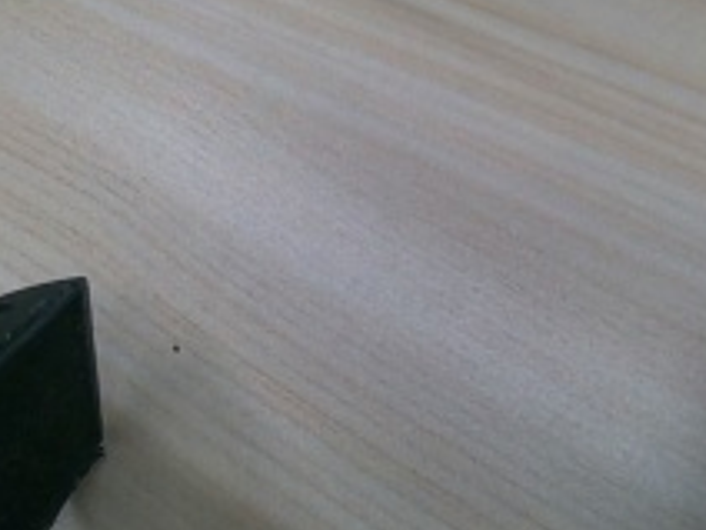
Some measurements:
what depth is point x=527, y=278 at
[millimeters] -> 110 mm.
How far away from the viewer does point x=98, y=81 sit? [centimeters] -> 12.7 cm.
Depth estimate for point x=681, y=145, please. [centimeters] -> 11.9 cm.
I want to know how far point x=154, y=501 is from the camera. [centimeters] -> 9.9 cm.
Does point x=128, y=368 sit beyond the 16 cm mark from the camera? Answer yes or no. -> No.
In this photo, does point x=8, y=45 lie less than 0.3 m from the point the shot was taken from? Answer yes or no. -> Yes.
